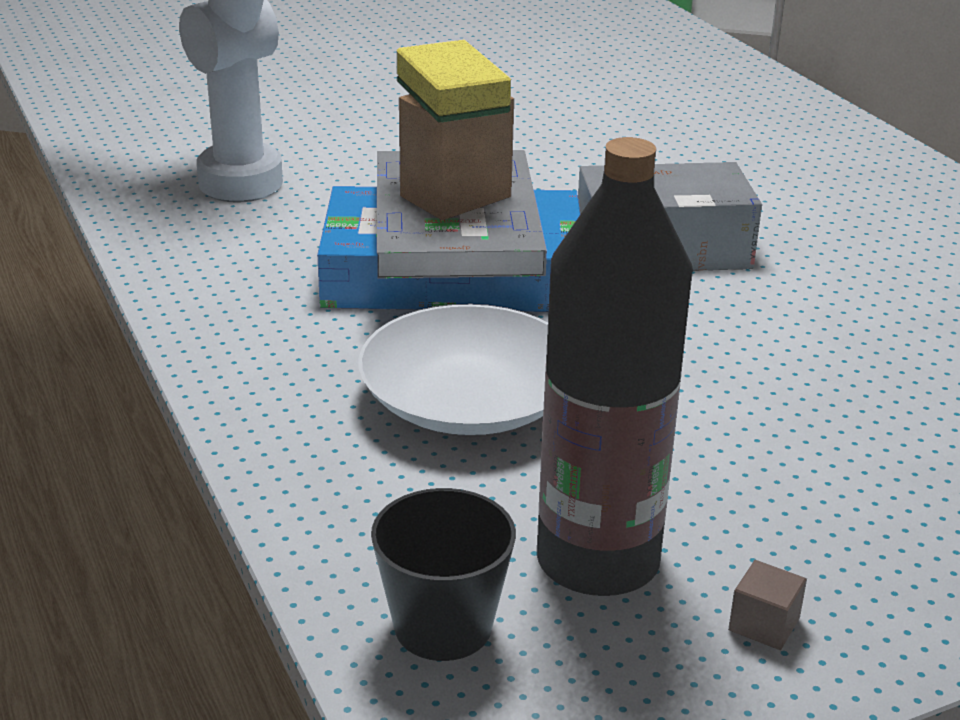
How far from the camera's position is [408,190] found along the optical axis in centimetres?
128.8

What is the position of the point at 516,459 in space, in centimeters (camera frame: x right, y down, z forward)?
(2.8, 7.7, 109.5)

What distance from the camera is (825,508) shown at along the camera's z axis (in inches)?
41.31

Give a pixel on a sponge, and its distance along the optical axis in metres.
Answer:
[453, 80], 1.198 metres

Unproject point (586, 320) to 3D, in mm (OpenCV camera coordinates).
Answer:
(64, -24, 855)

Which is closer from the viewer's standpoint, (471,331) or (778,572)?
(778,572)

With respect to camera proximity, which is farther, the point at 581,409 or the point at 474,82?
the point at 474,82

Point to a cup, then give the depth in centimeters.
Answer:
(443, 549), 94.5 centimeters

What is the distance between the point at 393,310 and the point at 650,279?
48.0cm

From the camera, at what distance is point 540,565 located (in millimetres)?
988

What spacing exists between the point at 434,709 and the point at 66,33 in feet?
4.355

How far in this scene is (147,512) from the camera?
2.537 meters

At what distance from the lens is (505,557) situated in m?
0.872

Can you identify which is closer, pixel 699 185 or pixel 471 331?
pixel 471 331

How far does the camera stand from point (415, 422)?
1.088 m

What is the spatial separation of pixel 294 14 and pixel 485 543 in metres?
1.242

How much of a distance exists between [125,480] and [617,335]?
1927mm

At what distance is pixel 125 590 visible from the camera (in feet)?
7.742

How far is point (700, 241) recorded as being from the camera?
4.406ft
